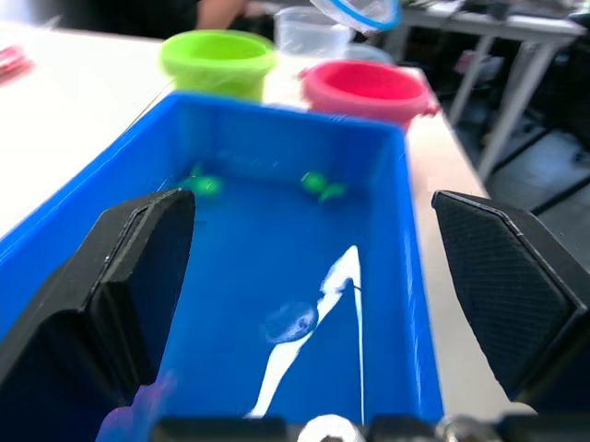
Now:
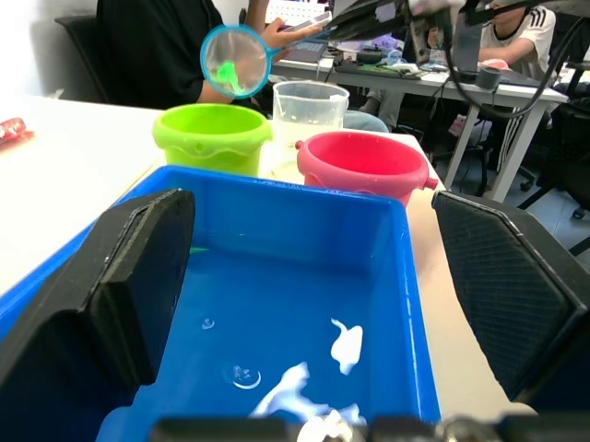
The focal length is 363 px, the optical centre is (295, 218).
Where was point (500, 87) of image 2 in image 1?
[511, 17]
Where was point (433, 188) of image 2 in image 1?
[435, 114]
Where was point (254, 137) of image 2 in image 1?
[259, 66]
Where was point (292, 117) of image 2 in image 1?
[295, 46]
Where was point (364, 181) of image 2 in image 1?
[367, 107]
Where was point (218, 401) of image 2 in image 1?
[236, 299]
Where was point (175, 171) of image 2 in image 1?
[183, 99]
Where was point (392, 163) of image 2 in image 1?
[394, 92]
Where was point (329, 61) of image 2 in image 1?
out of view
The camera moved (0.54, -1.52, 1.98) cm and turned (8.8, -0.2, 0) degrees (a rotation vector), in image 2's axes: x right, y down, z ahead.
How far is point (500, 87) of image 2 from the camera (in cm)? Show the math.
Same point in image 1: (511, 17)
Lens distortion: small
Without the rotation = (511, 17) rotated by (-8.8, 0.2, 0) degrees = (498, 84)
Disparity in y = 84 − 87 = -3 px, too small to triangulate
Depth by eye ≈ 106.0 cm
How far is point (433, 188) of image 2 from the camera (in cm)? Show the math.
Same point in image 1: (435, 114)
Lens distortion: small
Without the rotation = (435, 114) rotated by (-8.8, 0.2, 0) degrees = (432, 172)
Disparity in y = 172 − 188 = -16 px
Pixels from centre = 172 − 218 = -46 px
Depth = (focal length × move down − pixels from centre × move ahead) / disparity = (363 × (-1.52) − (-46) × 1.98) / (-16) = (-551.76 − (-91.08)) / (-16) = -460.68 / (-16) = 28.8 cm
